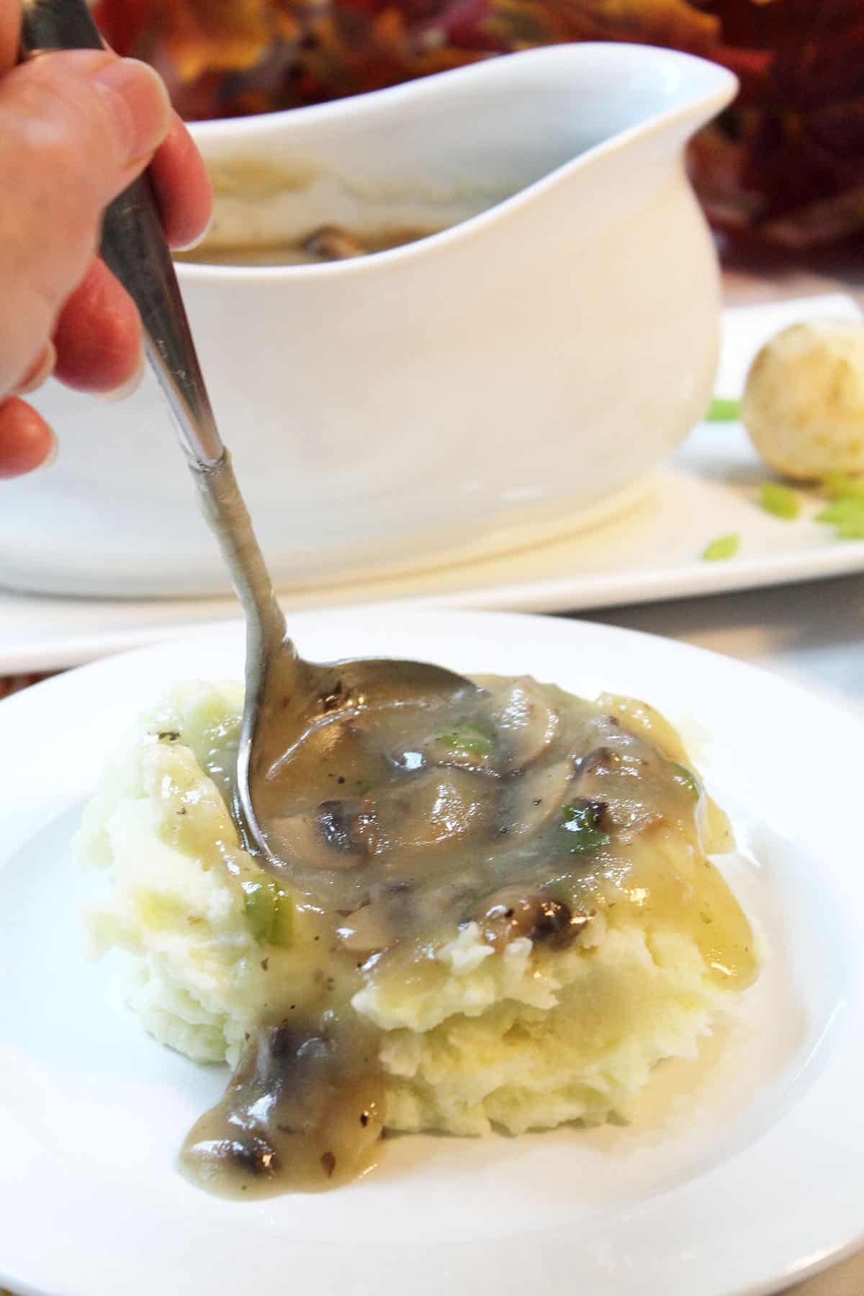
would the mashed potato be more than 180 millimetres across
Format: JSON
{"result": false}
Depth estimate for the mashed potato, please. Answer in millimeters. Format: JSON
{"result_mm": 320}
